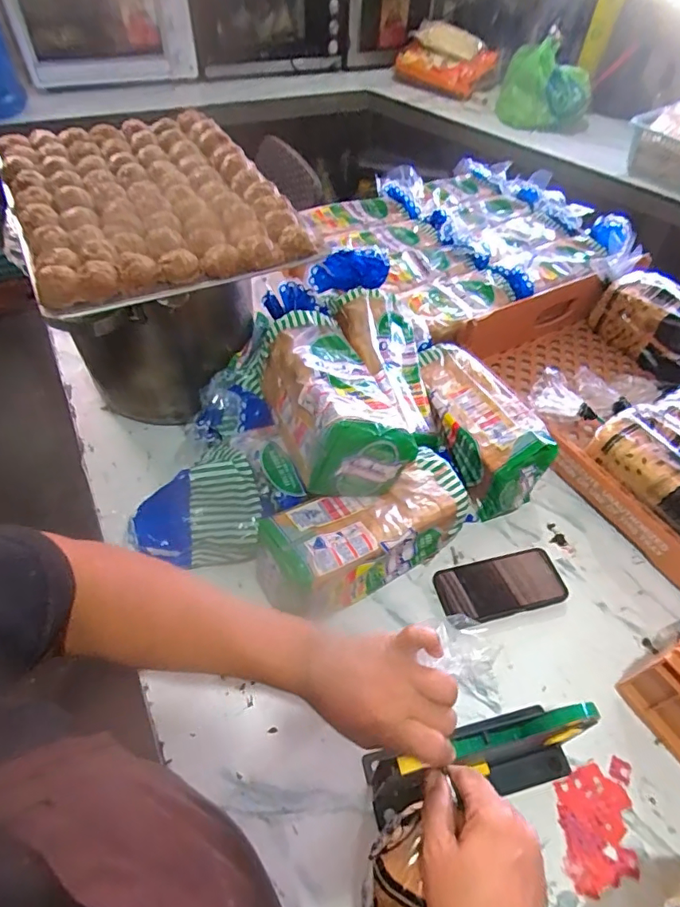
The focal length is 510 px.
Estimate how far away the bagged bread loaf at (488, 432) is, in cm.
79.4
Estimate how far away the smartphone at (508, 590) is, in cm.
68.6
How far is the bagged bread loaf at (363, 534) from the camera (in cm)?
66.1
